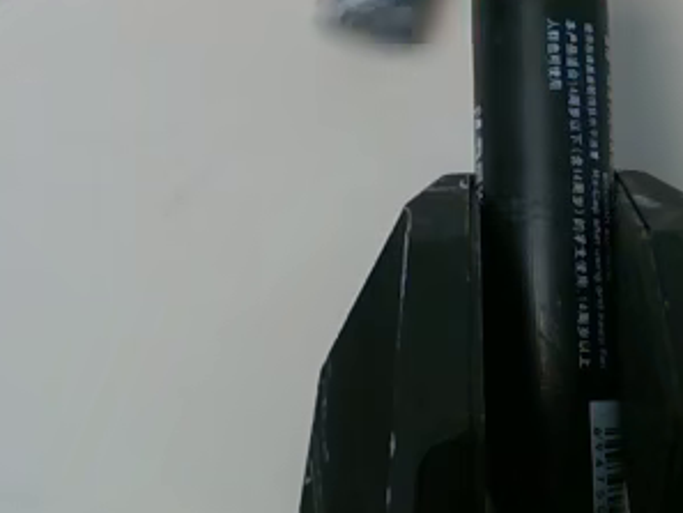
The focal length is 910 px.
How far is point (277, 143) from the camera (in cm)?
19.1
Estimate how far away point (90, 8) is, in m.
0.20
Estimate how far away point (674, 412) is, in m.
0.08
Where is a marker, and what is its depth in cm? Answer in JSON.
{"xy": [543, 152], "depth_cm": 11.0}
